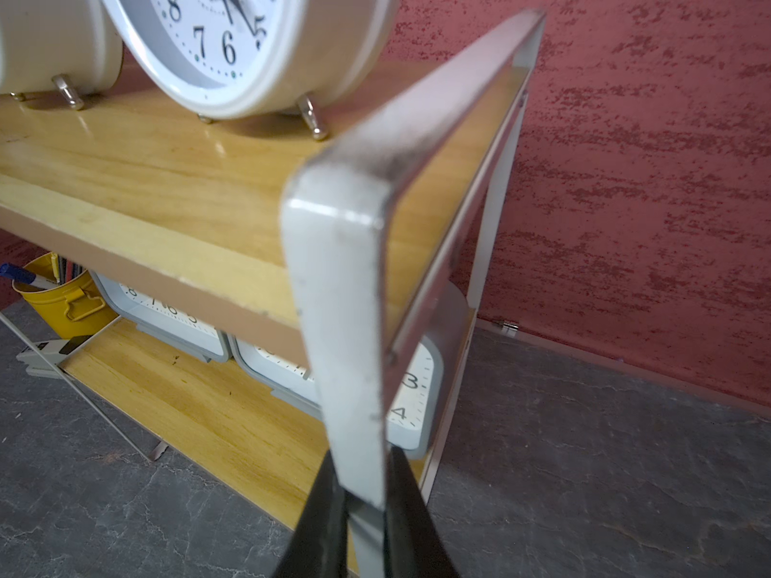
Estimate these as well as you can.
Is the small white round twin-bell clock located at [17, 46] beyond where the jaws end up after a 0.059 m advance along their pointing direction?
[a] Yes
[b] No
a
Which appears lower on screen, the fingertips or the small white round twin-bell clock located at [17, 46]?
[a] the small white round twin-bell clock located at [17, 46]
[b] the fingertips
b
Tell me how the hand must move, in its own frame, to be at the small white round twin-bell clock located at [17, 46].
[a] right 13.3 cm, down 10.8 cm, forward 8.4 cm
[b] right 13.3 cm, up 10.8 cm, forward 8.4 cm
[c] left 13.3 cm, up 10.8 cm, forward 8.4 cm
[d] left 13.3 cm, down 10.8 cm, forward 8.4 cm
c
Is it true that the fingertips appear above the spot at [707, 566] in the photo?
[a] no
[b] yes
b
